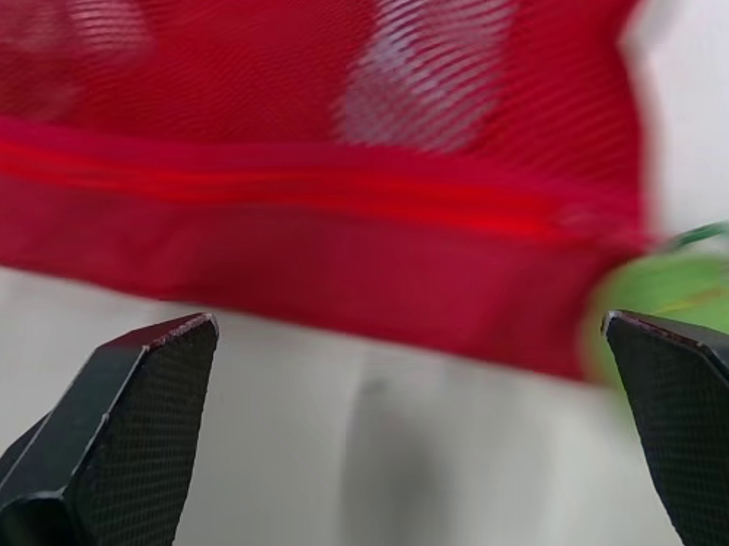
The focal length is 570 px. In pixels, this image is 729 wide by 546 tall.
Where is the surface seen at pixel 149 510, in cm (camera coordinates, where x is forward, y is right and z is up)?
(6.8, -2.7, -2.9)

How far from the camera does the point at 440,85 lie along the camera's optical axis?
0.632 ft

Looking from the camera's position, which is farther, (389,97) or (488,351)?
(389,97)

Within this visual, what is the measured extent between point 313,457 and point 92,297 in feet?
0.290

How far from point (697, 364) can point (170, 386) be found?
71mm

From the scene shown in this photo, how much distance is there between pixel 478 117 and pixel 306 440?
11.3 cm

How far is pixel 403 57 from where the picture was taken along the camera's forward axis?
0.661ft

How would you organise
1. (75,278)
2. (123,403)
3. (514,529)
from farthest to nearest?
(75,278), (514,529), (123,403)

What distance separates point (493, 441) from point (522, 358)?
0.079 ft

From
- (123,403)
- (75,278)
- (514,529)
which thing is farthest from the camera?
(75,278)

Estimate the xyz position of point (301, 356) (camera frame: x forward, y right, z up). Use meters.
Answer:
(0.146, -0.016, -0.022)

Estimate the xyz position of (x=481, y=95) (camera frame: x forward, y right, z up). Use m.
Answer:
(0.187, 0.037, 0.057)

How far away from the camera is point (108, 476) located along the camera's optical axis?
6.0 cm

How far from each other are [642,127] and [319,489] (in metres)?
0.134

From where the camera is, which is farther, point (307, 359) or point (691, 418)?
point (307, 359)

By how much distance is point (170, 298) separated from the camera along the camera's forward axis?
16.6 centimetres

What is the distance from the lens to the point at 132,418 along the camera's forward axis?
0.066 metres

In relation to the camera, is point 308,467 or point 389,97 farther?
point 389,97

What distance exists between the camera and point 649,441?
0.289 feet

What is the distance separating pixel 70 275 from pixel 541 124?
0.501ft

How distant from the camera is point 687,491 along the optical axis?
7.7 centimetres

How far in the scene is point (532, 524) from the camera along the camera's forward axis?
114 mm

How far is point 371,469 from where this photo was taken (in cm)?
12.8
